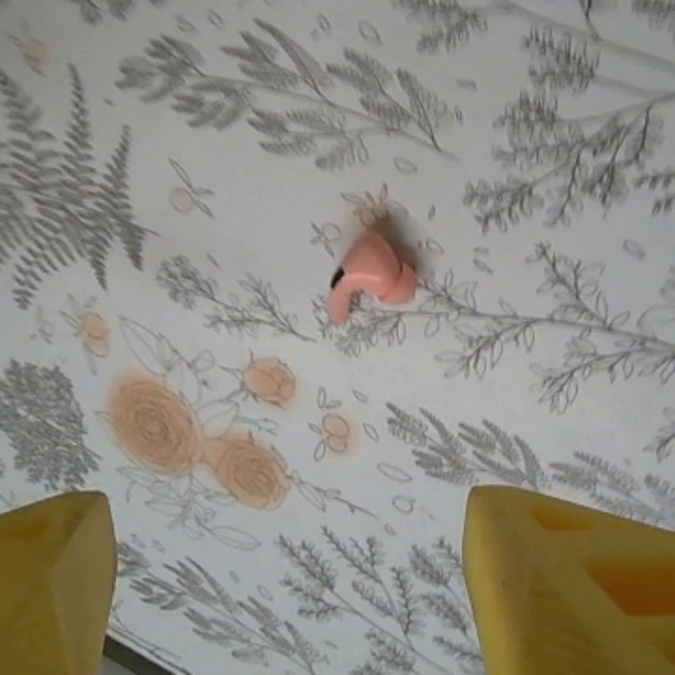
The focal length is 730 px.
How far to the left or right of where the gripper is pointing is the coral-pink earbud @ (373, 272)?
[1] 2.5 cm left
[2] 2.5 cm right
[2] 2.5 cm right
Robot self-check: advance 21 cm in gripper direction; still short of the coral-pink earbud @ (373, 272)?
[1] No
[2] Yes
[1] No
